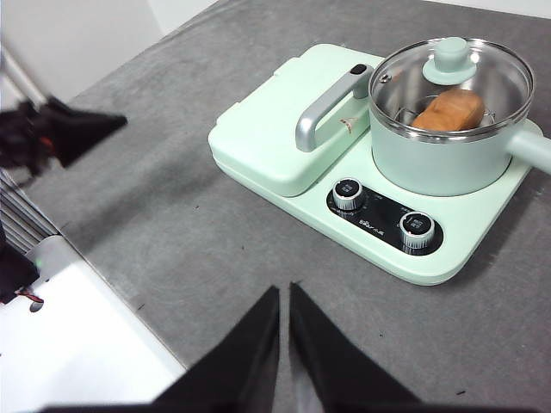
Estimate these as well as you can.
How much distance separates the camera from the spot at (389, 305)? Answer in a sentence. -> The spot at (389, 305) is at a depth of 41.8 centimetres.
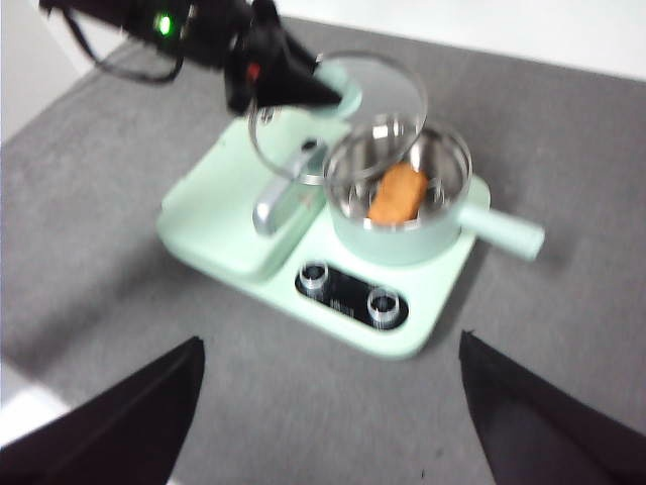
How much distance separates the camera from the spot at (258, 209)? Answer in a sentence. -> The spot at (258, 209) is at a depth of 50.1 centimetres.
